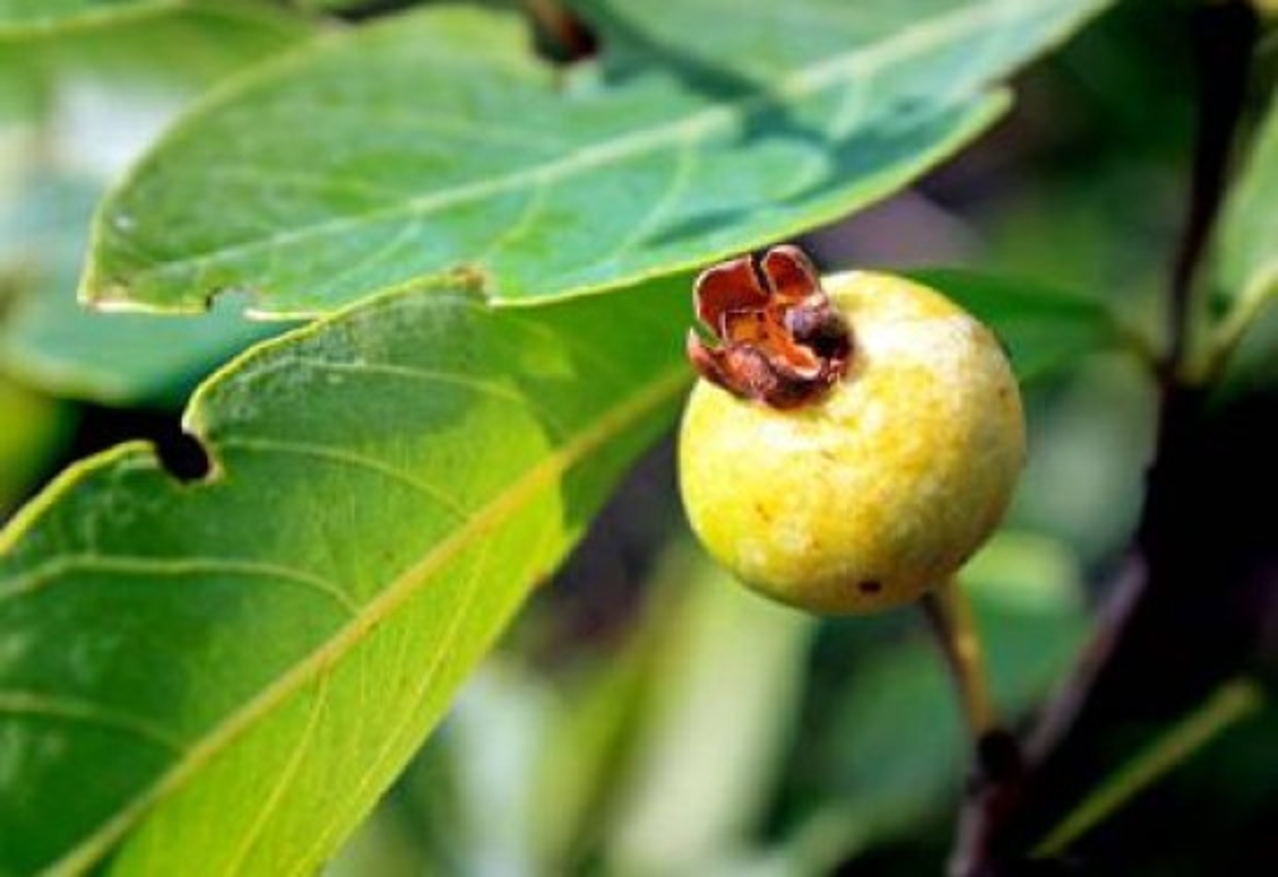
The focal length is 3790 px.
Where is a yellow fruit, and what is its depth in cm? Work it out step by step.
Pixel: (859, 458)
Edges: (717, 558), (1003, 355)
Span in the image = √((1003 − 717)² + (558 − 355)²) = 351 px
Real span ≈ 3.0 cm
Distance = focal length × real span ÷ span in the image = 3790 × 3.0 ÷ 351 = 32.4 cm
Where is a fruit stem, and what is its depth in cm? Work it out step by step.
Pixel: (961, 654)
Edges: (941, 584), (987, 735)
Span in the image = √((987 − 941)² + (735 − 584)²) = 158 px
Real span ≈ 1.6 cm
Distance = focal length × real span ÷ span in the image = 3790 × 1.6 ÷ 158 = 38.4 cm
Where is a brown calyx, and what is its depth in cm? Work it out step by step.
Pixel: (770, 330)
Edges: (707, 269), (829, 388)
Span in the image = √((829 − 707)² + (388 − 269)²) = 170 px
Real span ≈ 1.5 cm
Distance = focal length × real span ÷ span in the image = 3790 × 1.5 ÷ 170 = 33.4 cm
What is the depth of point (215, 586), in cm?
31.9
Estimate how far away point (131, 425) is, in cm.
48.7
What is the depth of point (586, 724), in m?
0.537
